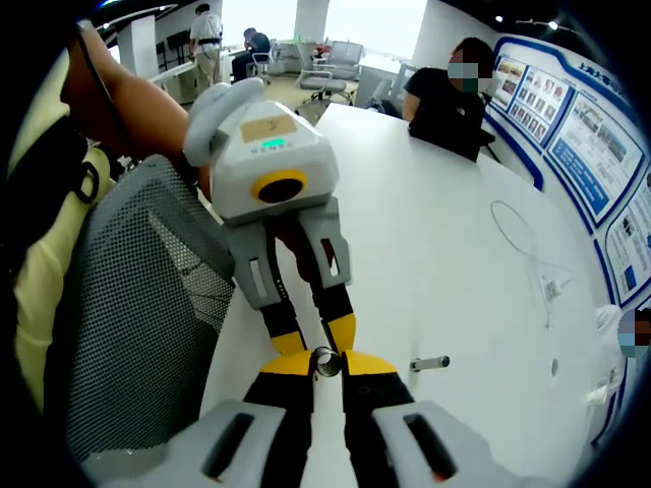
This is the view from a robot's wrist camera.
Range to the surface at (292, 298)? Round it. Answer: 23 cm
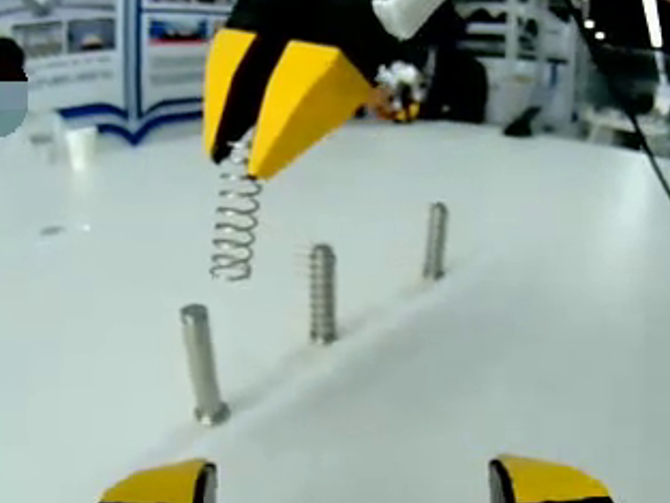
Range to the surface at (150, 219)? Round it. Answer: 49 cm
